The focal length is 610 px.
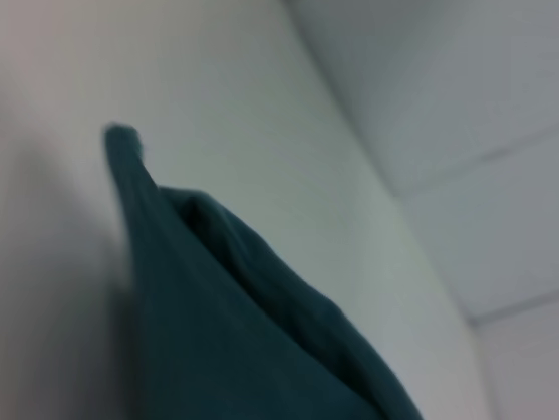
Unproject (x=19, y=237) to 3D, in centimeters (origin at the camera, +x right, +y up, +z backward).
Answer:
(-11.1, -1.2, -26.0)

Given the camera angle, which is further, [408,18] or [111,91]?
[408,18]

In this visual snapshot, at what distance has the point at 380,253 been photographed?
0.790 meters

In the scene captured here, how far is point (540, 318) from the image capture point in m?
1.151

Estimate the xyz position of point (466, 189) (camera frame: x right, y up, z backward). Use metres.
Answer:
(0.303, 0.033, -1.010)

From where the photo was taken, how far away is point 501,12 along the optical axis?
841mm

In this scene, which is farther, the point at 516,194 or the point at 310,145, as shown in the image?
the point at 516,194

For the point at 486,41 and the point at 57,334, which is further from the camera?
the point at 486,41

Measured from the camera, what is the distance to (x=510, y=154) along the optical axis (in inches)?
38.18

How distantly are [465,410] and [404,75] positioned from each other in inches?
19.02

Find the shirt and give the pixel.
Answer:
(234, 324)

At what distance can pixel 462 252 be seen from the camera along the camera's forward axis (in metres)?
1.091

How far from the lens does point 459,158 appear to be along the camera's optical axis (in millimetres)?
975

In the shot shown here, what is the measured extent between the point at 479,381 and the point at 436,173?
0.359 m

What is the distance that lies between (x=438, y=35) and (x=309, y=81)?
0.199 meters

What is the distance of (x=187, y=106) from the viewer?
0.454 meters

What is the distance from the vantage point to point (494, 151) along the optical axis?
38.05 inches
